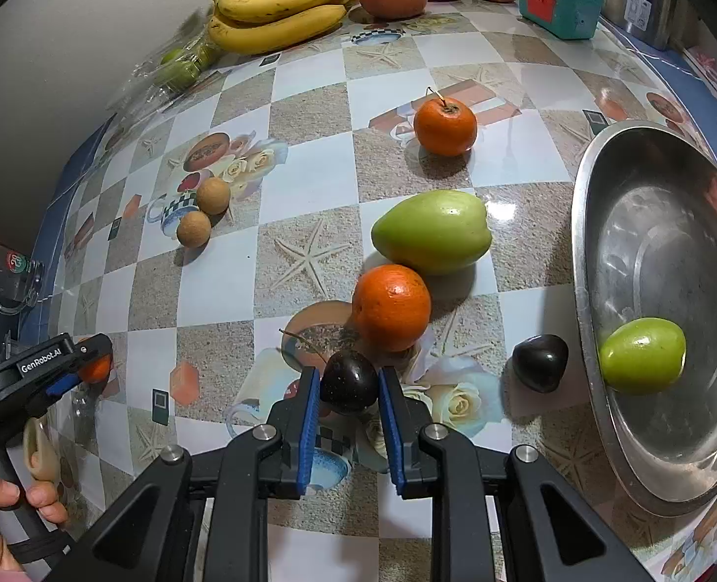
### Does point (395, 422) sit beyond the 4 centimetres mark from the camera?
yes

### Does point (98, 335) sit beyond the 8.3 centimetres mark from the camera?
yes

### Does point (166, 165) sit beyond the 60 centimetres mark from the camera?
no

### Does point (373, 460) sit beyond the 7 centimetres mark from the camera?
yes

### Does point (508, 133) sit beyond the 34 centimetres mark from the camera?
no

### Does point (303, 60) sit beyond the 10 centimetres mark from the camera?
yes

